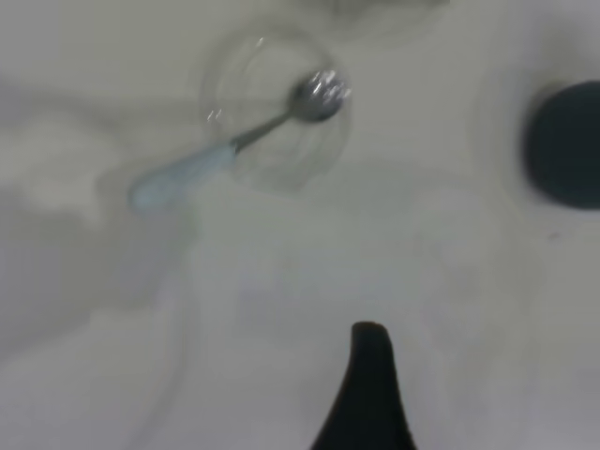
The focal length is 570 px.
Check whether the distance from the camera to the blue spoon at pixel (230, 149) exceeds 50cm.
No
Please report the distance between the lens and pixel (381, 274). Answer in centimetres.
38.4cm
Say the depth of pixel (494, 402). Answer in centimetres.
45.2cm
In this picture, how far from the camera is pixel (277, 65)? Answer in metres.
0.331m
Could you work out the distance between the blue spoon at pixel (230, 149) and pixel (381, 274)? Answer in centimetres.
13.4cm
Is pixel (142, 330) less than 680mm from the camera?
Yes
